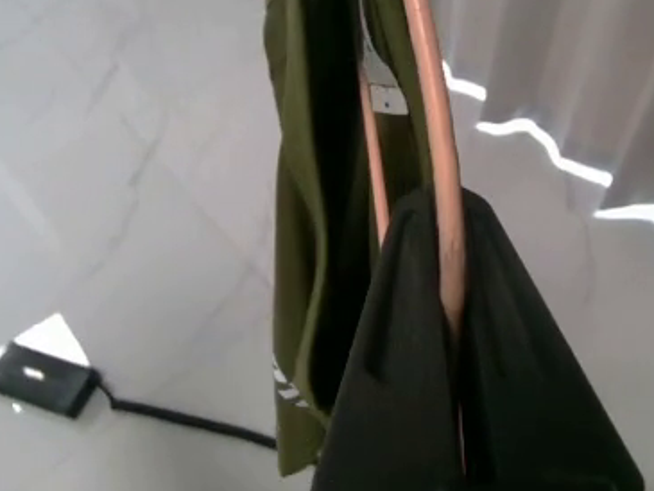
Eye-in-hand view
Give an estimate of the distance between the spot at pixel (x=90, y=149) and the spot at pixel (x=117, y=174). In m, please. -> 0.14 meters
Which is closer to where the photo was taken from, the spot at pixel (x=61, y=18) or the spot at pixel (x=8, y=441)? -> the spot at pixel (x=8, y=441)
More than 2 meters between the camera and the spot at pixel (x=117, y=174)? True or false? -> false
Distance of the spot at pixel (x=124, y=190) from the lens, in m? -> 1.57 meters
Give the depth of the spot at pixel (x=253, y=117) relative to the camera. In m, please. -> 1.69 meters
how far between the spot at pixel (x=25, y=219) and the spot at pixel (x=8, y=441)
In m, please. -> 0.58 meters
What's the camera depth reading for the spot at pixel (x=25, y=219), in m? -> 1.53 meters
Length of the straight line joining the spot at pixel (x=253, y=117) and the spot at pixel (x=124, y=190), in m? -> 0.41 meters
